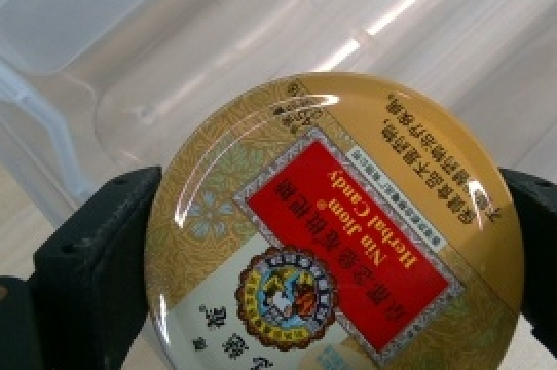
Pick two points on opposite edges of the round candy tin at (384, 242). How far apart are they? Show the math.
True span ≈ 6.7 cm
Edges: (146, 244), (520, 241)
Span in the image = √((520 − 146)² + (244 − 241)²) = 374 px
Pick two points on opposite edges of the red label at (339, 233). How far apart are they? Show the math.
True span ≈ 3.4 cm
Edges: (284, 169), (413, 318)
Span in the image = √((413 − 284)² + (318 − 169)²) = 197 px
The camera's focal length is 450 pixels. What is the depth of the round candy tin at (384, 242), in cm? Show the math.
Depth = focal length × true span ÷ span in the image = 450 × 6.7 ÷ 374 = 8.1 cm
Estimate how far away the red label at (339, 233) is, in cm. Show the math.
Depth = focal length × true span ÷ span in the image = 450 × 3.4 ÷ 197 = 7.8 cm
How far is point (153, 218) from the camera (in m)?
0.081
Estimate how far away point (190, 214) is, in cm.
7.9
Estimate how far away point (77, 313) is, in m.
0.066
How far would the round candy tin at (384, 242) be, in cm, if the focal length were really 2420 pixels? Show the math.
Depth = focal length × true span ÷ span in the image = 2420 × 6.7 ÷ 374 = 43.4 cm
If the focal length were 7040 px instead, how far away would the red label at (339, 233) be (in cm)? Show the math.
Depth = focal length × true span ÷ span in the image = 7040 × 3.4 ÷ 197 = 121.5 cm
